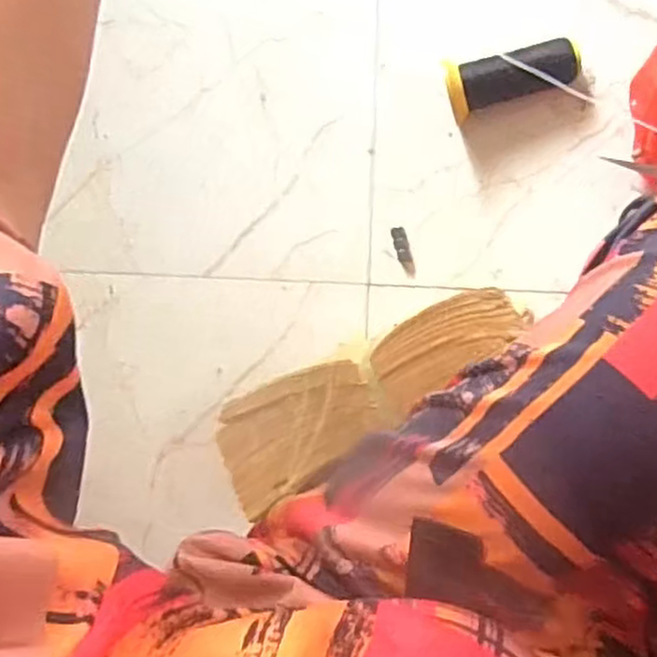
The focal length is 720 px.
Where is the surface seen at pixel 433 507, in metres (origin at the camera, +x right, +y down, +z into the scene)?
(0.049, 0.080, 0.325)

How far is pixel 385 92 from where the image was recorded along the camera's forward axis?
713 mm

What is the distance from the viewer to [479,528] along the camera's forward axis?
0.306m

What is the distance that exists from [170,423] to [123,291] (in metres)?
0.147

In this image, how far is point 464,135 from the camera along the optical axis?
0.686 m

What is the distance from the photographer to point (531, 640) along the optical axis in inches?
12.74

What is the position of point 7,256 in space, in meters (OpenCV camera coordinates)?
(-0.083, -0.020, 0.212)

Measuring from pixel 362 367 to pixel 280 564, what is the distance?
217 mm

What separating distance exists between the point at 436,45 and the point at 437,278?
0.229 m

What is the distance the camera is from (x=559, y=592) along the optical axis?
1.008 feet

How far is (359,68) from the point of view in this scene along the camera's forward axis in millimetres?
722

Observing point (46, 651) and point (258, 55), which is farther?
point (258, 55)

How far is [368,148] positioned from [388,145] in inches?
0.80

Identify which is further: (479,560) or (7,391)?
(479,560)

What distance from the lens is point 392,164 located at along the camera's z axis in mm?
716

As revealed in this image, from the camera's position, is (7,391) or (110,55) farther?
(110,55)

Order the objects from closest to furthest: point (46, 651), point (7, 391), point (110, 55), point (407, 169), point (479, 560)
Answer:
1. point (46, 651)
2. point (7, 391)
3. point (479, 560)
4. point (407, 169)
5. point (110, 55)

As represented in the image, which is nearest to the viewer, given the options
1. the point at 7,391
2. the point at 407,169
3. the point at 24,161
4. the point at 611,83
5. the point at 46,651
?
the point at 46,651

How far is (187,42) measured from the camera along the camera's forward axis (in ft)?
2.565

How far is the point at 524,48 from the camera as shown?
63.5cm

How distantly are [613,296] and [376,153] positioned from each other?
484mm

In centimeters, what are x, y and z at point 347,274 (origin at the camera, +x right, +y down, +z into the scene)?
(2.4, -5.6, 74.0)

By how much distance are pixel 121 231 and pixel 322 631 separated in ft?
2.130
